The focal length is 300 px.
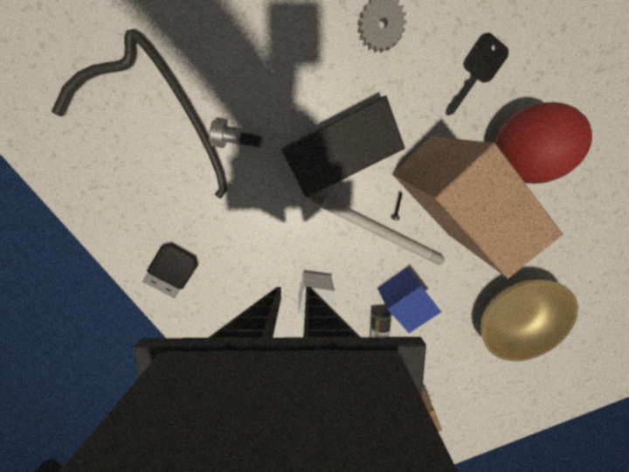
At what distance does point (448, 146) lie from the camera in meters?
0.202

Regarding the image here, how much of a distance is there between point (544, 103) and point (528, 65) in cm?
4.3

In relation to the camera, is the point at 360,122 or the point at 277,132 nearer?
the point at 360,122

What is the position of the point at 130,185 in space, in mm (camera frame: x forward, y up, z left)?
(238, 40, 147)

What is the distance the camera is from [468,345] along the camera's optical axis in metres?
0.320

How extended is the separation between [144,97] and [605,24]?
0.341m

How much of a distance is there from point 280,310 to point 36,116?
24.3 centimetres

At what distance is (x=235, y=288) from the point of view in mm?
277

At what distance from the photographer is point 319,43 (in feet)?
0.692

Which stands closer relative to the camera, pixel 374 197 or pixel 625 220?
pixel 374 197

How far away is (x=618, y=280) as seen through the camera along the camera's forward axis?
30.1 centimetres

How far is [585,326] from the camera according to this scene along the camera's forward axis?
1.051 feet

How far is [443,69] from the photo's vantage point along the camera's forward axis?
0.728 feet

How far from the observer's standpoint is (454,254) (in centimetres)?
27.9

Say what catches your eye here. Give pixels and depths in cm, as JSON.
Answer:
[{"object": "plug", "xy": [170, 269], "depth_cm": 25.7}, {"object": "block", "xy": [319, 286], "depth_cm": 25.6}, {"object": "bolt", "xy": [230, 135], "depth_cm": 21.6}, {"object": "box", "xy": [479, 201], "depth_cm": 17.4}, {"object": "pen", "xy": [376, 229], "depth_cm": 25.5}]

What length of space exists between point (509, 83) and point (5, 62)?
1.185 feet

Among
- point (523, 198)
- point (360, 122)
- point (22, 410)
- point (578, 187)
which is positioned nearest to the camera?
point (523, 198)

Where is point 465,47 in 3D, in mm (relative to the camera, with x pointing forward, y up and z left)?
(218, 138, -110)
